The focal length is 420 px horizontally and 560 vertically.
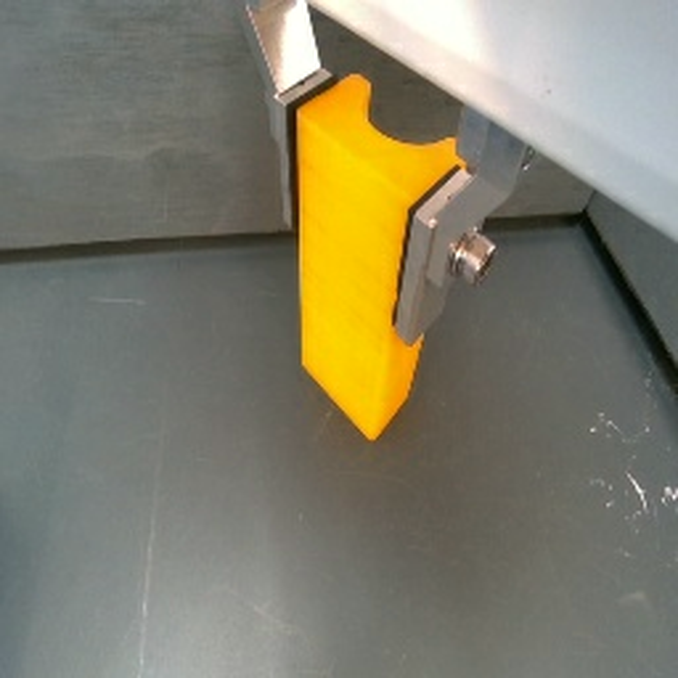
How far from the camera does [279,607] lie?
15.4cm

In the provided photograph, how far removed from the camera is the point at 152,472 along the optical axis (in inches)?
6.97

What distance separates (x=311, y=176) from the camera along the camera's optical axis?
0.132 metres

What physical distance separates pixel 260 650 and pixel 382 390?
0.083m

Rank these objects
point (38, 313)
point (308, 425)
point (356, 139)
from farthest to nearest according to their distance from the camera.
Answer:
point (38, 313)
point (308, 425)
point (356, 139)

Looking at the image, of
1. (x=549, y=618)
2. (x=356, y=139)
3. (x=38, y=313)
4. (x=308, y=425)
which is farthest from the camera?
(x=38, y=313)

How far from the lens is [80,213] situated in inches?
8.99

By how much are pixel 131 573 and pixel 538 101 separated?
172mm

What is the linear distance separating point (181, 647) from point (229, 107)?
196 mm

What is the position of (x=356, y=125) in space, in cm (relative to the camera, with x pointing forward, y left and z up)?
(12.3, -0.8, 4.8)

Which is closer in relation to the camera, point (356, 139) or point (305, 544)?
point (356, 139)

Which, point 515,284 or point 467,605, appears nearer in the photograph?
point 467,605

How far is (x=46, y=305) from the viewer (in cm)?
21.8

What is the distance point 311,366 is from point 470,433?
7.7cm

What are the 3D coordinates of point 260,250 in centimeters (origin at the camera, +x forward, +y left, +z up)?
(24.4, 4.1, 4.0)

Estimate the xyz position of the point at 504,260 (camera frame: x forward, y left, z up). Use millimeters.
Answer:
(248, -104, 37)

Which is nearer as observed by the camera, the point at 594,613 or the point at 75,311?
the point at 594,613

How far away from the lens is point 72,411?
0.622ft

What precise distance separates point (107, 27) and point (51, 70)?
34 millimetres

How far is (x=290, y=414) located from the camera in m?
0.193

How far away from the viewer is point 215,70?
224 millimetres

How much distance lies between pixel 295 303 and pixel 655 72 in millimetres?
181

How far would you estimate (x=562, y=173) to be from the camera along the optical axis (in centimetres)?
25.0
